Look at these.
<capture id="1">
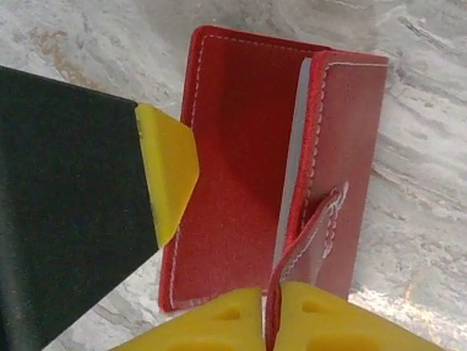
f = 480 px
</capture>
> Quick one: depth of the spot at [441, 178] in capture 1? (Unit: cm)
18.1 cm
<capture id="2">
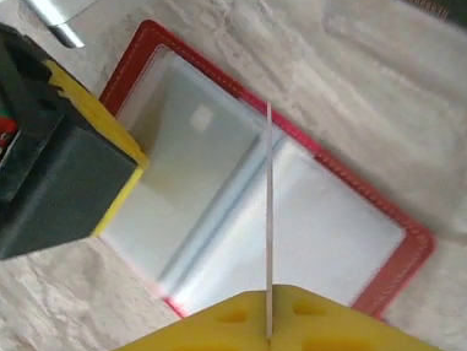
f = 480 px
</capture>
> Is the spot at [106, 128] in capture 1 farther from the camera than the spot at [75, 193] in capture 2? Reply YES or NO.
NO
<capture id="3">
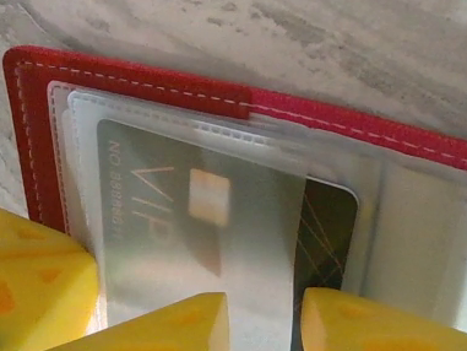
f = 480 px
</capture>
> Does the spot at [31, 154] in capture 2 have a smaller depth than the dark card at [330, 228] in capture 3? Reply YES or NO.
NO
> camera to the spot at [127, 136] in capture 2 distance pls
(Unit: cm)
21.6 cm
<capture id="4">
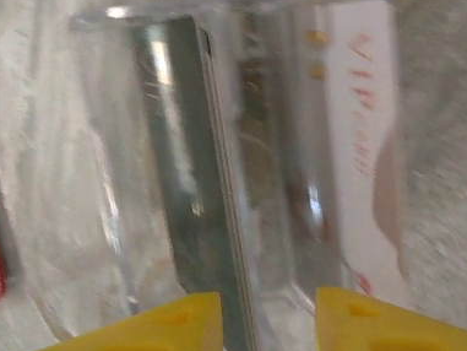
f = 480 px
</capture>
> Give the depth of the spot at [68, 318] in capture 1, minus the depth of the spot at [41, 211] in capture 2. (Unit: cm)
-6.3 cm
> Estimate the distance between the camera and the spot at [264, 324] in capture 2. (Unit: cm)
7.8 cm
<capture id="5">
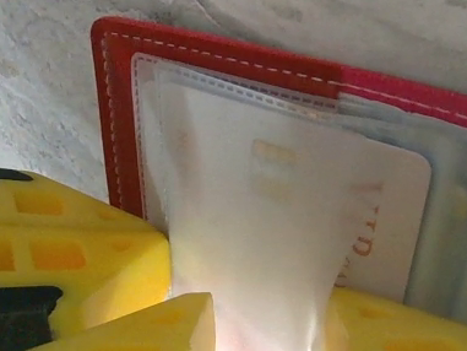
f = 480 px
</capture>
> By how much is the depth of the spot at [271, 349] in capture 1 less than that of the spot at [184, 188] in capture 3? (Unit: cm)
2.7 cm
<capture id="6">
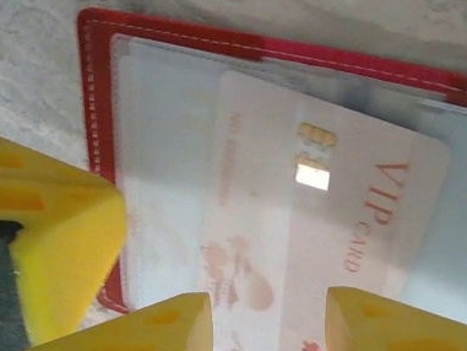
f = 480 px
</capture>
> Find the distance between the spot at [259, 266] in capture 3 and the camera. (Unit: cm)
9.7 cm
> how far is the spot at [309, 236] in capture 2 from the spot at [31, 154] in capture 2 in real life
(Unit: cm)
11.6 cm
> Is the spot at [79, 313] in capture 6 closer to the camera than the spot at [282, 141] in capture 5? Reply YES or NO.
NO
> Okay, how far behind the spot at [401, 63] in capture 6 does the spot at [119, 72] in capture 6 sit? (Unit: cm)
4.8 cm
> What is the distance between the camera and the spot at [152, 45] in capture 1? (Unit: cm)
23.3 cm
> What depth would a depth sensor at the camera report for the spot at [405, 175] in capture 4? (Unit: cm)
16.4 cm
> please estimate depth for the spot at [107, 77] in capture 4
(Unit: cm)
15.4 cm
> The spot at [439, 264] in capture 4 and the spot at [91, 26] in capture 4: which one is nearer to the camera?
the spot at [91, 26] in capture 4
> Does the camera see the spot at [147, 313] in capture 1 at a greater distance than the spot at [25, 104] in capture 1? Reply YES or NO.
YES
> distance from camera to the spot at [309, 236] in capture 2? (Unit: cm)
20.3 cm
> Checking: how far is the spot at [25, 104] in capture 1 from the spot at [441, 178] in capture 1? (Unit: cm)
14.9 cm
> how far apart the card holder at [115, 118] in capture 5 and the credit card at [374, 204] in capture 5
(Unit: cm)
6.8 cm
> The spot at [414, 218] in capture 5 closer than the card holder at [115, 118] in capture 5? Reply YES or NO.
YES
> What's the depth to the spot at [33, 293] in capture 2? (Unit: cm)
26.9 cm
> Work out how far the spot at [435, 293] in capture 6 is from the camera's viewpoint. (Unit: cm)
10.5 cm
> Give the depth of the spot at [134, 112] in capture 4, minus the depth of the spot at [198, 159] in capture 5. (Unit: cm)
5.3 cm
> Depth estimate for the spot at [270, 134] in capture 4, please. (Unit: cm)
15.0 cm
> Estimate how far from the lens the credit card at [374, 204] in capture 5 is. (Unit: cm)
8.5 cm
